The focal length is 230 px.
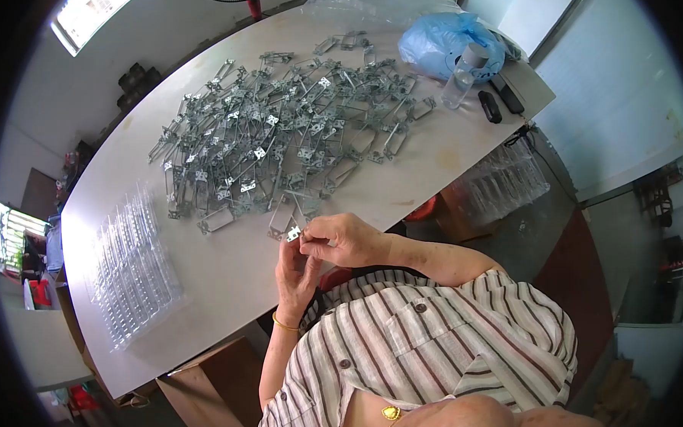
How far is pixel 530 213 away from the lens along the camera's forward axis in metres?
1.174

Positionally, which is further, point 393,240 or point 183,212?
point 183,212

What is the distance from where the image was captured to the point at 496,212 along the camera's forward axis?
685mm

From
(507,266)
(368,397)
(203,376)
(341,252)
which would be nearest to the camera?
(368,397)

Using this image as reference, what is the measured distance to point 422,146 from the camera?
19.92 inches

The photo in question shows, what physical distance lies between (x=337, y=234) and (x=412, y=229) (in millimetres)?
1218

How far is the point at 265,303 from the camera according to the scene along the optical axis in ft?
1.410

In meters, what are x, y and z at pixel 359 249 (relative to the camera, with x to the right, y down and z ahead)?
(0.026, 0.053, 0.341)

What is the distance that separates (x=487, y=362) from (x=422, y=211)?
0.886 metres

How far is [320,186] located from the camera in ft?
1.579

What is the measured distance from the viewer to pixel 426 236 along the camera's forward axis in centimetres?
149.2

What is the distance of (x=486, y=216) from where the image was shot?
0.695m

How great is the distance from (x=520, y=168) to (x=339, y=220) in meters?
0.858

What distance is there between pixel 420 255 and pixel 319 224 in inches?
6.53

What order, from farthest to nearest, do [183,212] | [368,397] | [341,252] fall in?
[183,212] → [341,252] → [368,397]

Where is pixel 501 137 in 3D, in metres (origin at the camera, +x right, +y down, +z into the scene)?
(0.446, -0.220, 0.519)

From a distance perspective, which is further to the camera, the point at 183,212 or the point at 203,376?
the point at 203,376

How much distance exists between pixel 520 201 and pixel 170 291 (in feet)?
3.615

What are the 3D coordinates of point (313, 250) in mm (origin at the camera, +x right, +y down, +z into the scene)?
(-43, 56, 354)

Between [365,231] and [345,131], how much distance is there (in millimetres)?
269

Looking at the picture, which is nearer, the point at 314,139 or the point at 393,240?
the point at 393,240

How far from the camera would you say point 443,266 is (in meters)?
0.357

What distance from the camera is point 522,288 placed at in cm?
24.4
